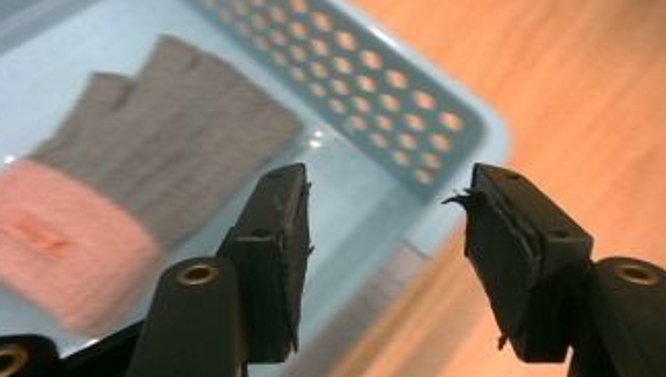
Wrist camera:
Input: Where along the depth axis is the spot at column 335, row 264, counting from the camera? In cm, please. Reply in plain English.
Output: I'd say 23.0 centimetres.
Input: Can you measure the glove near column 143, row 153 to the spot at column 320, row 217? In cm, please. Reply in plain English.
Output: That's roughly 9.9 centimetres.
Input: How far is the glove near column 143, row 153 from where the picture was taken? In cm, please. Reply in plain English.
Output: It's about 24.3 centimetres away.
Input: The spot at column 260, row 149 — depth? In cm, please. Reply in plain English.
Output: Roughly 25.3 centimetres.
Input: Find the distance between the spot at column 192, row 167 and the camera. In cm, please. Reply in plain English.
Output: That's 24.4 centimetres.
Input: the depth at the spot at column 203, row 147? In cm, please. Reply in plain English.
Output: 24.9 centimetres from the camera.
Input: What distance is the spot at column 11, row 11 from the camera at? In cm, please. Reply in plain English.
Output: Approximately 28.8 centimetres.
